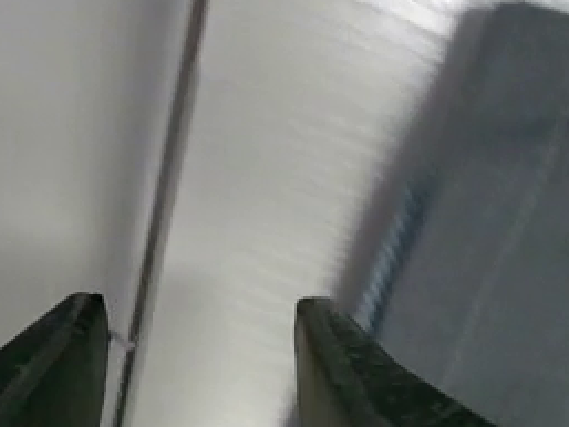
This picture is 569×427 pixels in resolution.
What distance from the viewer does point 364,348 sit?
11.3 cm

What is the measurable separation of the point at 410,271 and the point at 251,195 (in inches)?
1.54

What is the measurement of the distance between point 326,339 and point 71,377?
0.034 metres

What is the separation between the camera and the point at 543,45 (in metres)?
0.191

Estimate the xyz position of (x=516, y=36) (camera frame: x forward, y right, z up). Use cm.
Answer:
(19.1, 5.0, 3.8)

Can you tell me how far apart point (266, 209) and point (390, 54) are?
44 mm

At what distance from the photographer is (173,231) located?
0.635 ft

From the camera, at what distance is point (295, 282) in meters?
0.197

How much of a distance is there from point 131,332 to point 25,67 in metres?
0.064

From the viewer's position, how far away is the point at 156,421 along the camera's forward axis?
7.84 inches

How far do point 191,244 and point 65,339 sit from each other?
0.265 feet

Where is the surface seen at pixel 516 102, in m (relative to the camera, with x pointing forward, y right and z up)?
(0.192, 0.050, 0.024)

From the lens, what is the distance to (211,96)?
7.52 inches

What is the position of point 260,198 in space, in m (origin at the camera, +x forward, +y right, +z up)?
(0.195, -0.006, 0.003)

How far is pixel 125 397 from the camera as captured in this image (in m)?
0.198

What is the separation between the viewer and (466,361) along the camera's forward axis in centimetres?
20.1

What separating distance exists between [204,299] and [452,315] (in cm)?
5.6

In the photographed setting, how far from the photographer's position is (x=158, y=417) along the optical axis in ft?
0.653
